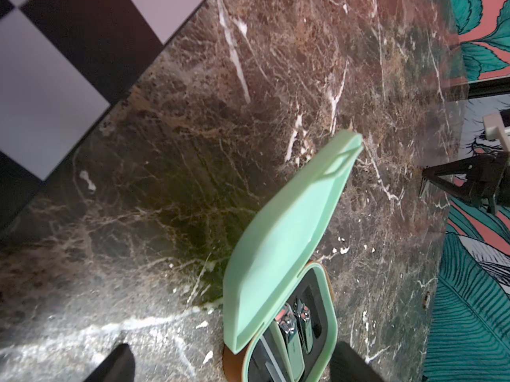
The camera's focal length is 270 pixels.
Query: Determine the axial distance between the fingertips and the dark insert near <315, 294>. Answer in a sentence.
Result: Moving straight along its axis, the tool tip reaches the level of the dark insert near <315, 294> after 0.109 metres.
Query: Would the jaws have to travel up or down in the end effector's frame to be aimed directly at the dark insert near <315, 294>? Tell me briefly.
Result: Move down.
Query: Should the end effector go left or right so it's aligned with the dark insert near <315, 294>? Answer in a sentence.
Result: To bring the tool in line with the dark insert near <315, 294>, nudge it right.
